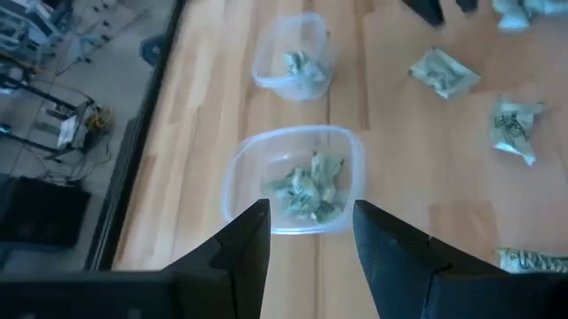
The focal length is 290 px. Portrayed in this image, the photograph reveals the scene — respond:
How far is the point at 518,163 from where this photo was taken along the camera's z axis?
20.7cm

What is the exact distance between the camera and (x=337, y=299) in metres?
0.242

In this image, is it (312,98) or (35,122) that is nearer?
(312,98)

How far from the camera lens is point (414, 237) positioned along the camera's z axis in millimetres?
74

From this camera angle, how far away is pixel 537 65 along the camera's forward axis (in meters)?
0.223

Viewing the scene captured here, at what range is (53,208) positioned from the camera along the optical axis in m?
2.181

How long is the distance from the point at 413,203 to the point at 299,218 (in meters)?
0.107

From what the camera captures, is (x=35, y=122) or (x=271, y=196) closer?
(x=271, y=196)

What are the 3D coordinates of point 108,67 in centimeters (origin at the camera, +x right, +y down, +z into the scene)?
(-203.9, -108.5, 326.8)

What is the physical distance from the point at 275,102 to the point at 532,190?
27.1cm

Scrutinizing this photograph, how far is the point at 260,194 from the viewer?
324 mm

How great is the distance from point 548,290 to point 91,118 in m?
3.504

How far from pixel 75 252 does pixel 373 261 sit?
281.9cm

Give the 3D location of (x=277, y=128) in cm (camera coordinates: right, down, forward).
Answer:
(-1.1, -4.2, 35.2)

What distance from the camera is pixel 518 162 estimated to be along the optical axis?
0.207 metres

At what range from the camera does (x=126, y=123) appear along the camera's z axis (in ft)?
8.367

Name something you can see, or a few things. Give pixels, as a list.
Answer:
- clear container [295, 180]

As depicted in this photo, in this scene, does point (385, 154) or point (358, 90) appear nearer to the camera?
point (385, 154)
